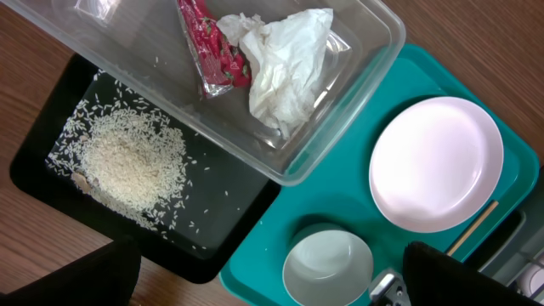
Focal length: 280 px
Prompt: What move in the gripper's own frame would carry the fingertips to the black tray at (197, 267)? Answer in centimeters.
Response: 10.5 cm left; 23.9 cm down; 20.5 cm forward

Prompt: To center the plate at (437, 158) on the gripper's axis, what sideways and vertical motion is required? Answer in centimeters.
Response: 22.9 cm right; 10.2 cm down

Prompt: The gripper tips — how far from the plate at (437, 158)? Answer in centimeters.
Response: approximately 36.9 cm

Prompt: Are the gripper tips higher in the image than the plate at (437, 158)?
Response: no

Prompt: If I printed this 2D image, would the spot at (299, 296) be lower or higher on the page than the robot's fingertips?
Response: lower

